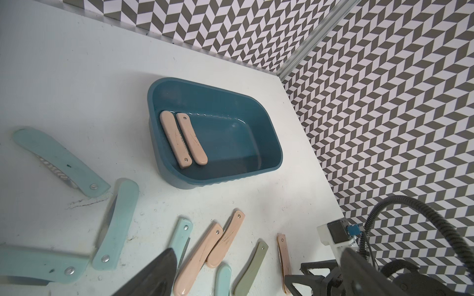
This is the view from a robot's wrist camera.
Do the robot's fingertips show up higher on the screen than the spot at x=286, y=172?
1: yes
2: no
2
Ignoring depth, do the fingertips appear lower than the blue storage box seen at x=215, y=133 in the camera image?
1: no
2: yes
2
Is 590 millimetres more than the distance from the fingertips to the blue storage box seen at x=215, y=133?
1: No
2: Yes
2
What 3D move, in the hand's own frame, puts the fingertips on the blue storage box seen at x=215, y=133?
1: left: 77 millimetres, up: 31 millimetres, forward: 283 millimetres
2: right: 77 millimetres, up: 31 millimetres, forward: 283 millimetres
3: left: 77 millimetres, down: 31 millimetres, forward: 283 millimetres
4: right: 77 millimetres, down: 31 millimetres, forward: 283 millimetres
3
